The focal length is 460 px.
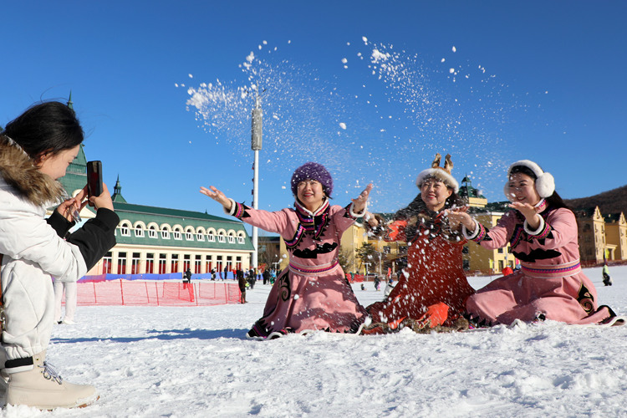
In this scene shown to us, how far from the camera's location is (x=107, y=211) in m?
2.27

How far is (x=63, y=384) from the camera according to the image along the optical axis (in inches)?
79.8

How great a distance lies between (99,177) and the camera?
229cm

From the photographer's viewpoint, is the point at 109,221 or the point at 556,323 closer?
the point at 109,221

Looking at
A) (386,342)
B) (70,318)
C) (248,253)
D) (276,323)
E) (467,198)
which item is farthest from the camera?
(248,253)

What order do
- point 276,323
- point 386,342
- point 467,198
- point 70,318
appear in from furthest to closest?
point 70,318 > point 467,198 > point 276,323 > point 386,342

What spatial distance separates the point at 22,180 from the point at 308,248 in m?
2.88

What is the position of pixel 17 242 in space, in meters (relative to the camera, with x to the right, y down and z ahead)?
(-1.22, 0.14, 1.88)

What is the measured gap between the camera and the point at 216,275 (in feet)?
153

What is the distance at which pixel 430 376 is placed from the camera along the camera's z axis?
7.59ft

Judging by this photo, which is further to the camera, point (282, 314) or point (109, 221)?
point (282, 314)

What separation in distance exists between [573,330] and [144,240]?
47.3 metres

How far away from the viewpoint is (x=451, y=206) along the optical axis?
4910 mm

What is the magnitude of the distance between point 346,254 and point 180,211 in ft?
70.5

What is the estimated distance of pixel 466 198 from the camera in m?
5.10

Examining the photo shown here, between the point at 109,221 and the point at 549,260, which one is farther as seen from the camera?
the point at 549,260

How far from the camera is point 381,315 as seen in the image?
4484 millimetres

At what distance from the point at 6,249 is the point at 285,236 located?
9.53ft

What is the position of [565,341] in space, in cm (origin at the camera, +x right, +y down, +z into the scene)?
(165, 87, 299)

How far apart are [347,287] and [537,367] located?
2.34m

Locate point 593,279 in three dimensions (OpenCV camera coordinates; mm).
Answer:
(19281, 4871, 31609)

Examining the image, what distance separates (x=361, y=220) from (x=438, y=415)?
116 inches

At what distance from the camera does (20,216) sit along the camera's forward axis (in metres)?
1.90
